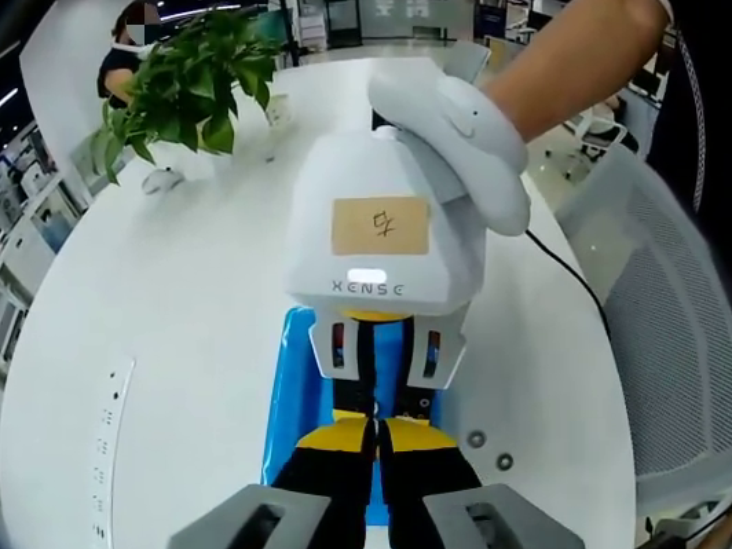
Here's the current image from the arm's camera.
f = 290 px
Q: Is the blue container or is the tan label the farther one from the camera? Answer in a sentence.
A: From the camera's viewpoint, the farther of the blue container and the tan label is the blue container.
